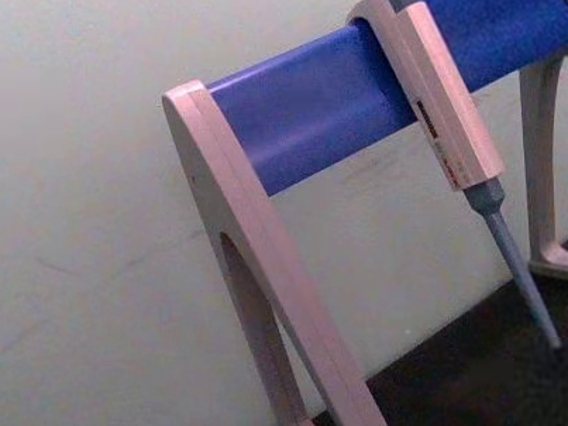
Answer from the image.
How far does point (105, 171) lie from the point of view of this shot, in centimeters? It's 36.1 centimeters away.
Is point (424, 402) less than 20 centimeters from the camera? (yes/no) no
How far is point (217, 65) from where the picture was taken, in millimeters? Somewhere near 394 millimeters.
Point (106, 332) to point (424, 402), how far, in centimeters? I get 21.8 centimeters.
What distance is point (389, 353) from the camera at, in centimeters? It's 45.4 centimeters away.
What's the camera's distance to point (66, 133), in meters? Point (66, 133) sits about 0.352 meters away.
